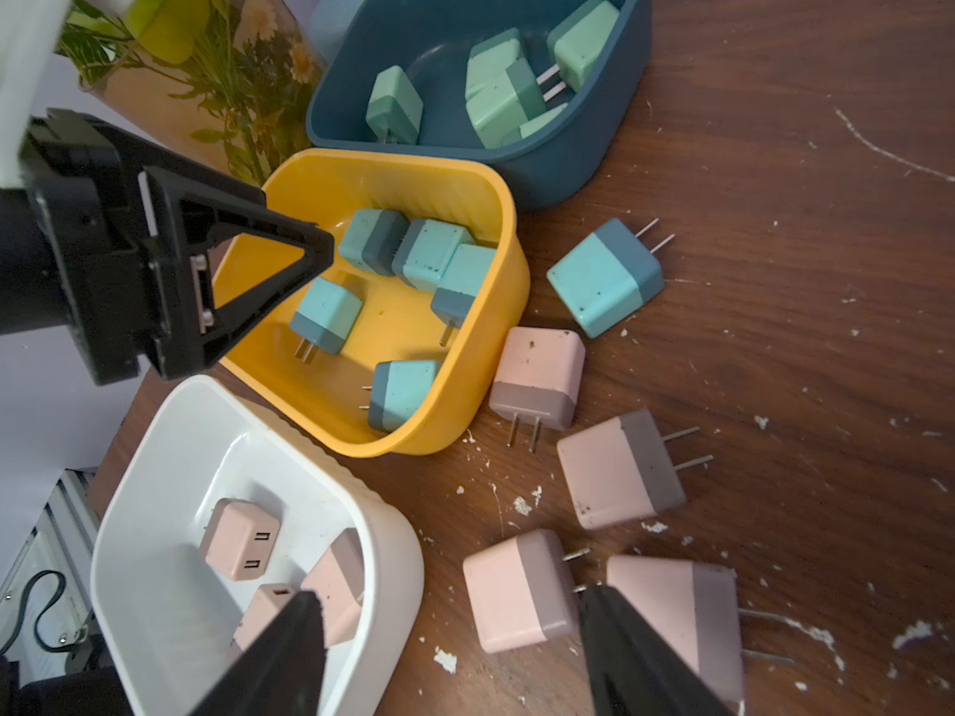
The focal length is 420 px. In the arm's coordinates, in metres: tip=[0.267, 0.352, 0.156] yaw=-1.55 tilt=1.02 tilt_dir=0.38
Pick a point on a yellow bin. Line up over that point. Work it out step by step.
Yellow bin: pixel (327, 182)
Spot straight below the gripper: (569, 608)
Offset right in the picture ≈ -0.140 m
Offset up in the picture ≈ 0.275 m
Picture right, in the arm's axes = (cos(yaw), sin(yaw)) = (cos(-1.55), sin(-1.55)) = (0.021, -1.000)
Picture up, in the arm's axes = (-sin(yaw), cos(yaw)) = (1.000, 0.021)
Move = offset right × picture right + offset up × picture up = -0.140 × (0.021, -1.000) + 0.275 × (1.000, 0.021) = (0.272, 0.146) m
Target = tip + move = (0.267, 0.352) + (0.272, 0.146) = (0.539, 0.498) m
Distance to move = √(0.272² + 0.146²) = 0.309 m
Lined up already (within 0.02 m)? 0.309 ≥ 0.02, so no
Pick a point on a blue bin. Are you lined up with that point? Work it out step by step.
Blue bin: pixel (418, 35)
Spot straight below the gripper: (569, 608)
Offset right in the picture ≈ -0.070 m
Offset up in the picture ≈ 0.422 m
Picture right, in the arm's axes = (cos(yaw), sin(yaw)) = (cos(-1.55), sin(-1.55)) = (0.021, -1.000)
Picture up, in the arm's axes = (-sin(yaw), cos(yaw)) = (1.000, 0.021)
Move = offset right × picture right + offset up × picture up = -0.070 × (0.021, -1.000) + 0.422 × (1.000, 0.021) = (0.421, 0.079) m
Target = tip + move = (0.267, 0.352) + (0.421, 0.079) = (0.688, 0.431) m
Distance to move = √(0.421² + 0.079²) = 0.428 m
Lined up (within 0.02 m)? 0.428 ≥ 0.02, so no
